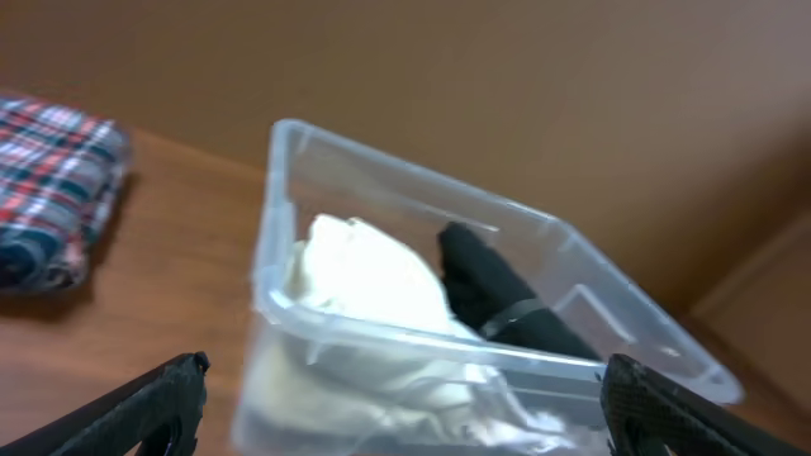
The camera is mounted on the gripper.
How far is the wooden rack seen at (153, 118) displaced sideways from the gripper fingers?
Wooden rack not found.
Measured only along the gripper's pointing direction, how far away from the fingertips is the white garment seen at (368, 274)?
Approximately 20.3 centimetres.
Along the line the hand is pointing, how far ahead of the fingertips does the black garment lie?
Approximately 25.8 centimetres.
